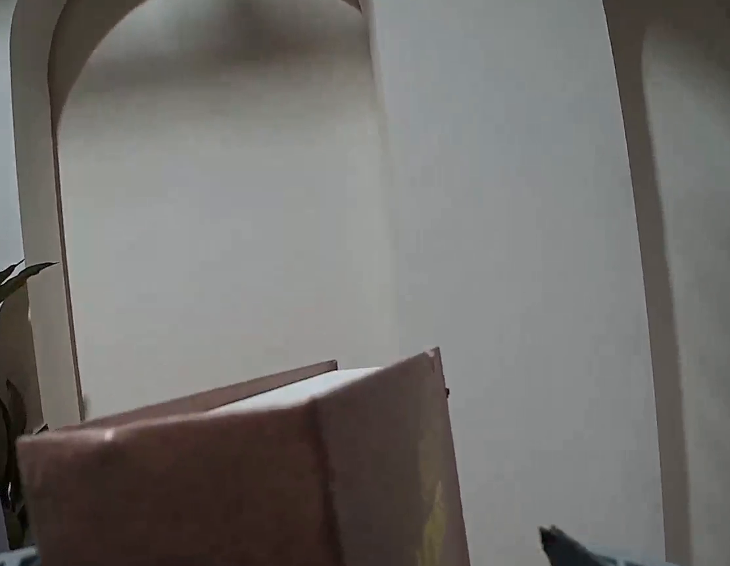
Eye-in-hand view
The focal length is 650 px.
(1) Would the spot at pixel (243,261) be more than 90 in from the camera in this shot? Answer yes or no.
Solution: No
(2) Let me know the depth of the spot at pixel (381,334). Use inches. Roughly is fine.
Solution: 59 in
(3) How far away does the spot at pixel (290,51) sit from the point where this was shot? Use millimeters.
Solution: 1557 mm
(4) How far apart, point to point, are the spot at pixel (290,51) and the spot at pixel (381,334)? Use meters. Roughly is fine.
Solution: 0.71 m
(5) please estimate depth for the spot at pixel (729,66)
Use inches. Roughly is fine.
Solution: 62 in
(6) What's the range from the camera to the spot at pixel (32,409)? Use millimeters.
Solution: 1292 mm
